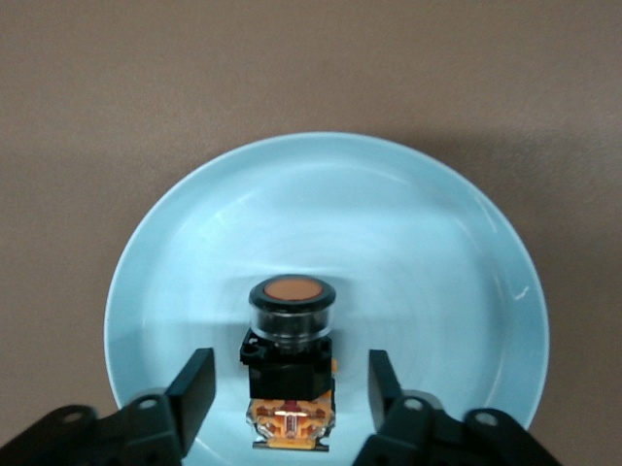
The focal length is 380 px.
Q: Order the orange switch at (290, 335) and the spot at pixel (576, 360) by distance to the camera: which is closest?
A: The orange switch at (290, 335) is in front.
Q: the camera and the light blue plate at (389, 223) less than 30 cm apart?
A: Yes.
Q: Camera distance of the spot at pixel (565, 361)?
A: Close to 17 cm.
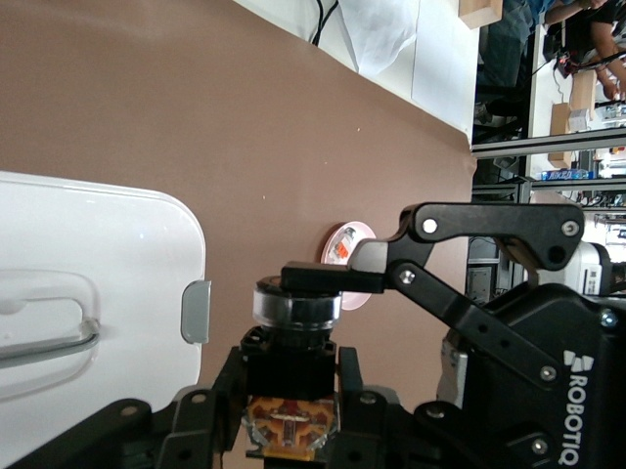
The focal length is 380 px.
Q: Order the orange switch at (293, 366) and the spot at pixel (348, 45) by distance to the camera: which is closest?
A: The orange switch at (293, 366) is in front.
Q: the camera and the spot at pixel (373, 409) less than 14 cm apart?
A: Yes.
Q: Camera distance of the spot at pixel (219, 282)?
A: Close to 57 cm.
